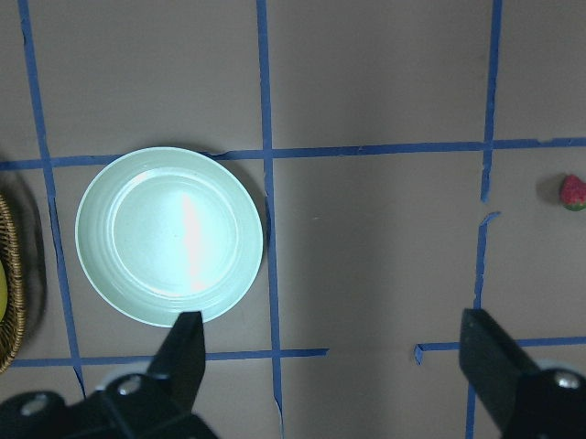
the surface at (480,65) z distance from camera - 44.7 centimetres
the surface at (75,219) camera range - 47.1 centimetres
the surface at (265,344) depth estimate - 50.6 centimetres
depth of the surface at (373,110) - 45.4 centimetres
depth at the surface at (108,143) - 45.5 centimetres
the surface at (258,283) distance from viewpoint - 49.1 centimetres
